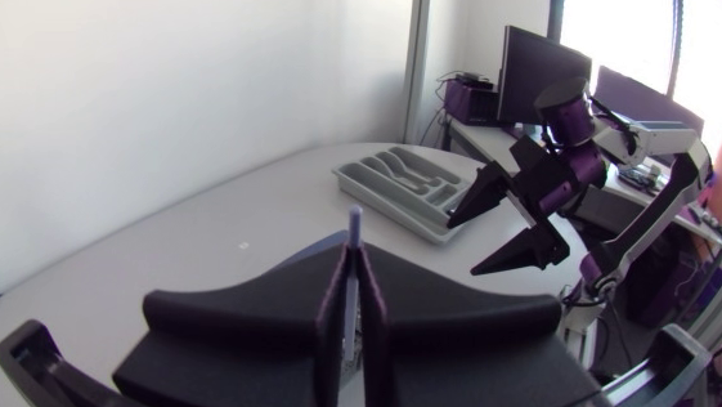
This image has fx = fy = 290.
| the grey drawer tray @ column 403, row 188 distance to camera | 73.7 centimeters |
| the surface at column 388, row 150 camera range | 92.2 centimeters |
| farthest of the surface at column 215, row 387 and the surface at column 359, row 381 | the surface at column 359, row 381 |
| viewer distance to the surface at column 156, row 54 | 48.2 centimeters |
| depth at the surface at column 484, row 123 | 141.3 centimeters |
